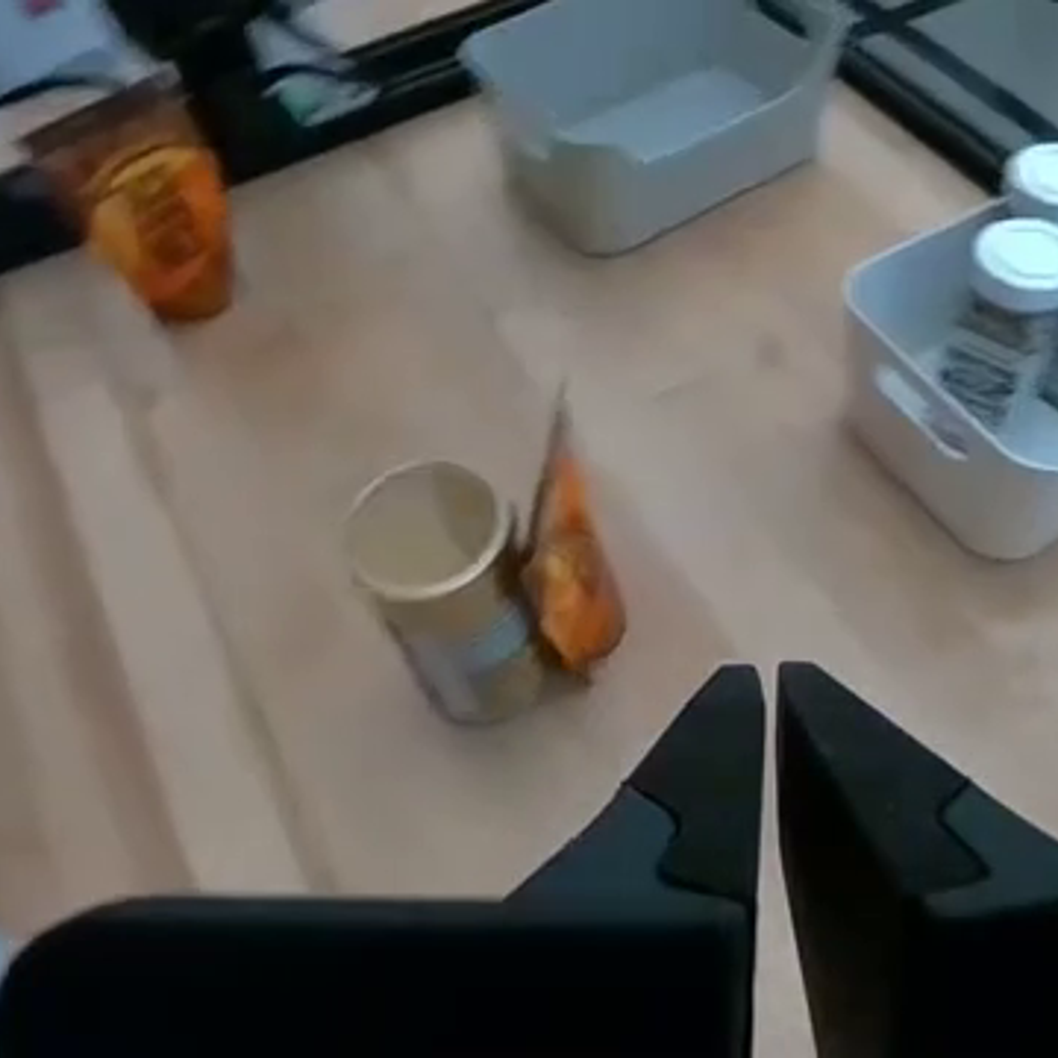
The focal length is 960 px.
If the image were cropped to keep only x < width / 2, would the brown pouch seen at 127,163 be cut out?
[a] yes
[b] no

b

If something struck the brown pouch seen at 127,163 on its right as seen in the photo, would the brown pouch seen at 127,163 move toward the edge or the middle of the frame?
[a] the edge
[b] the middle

a

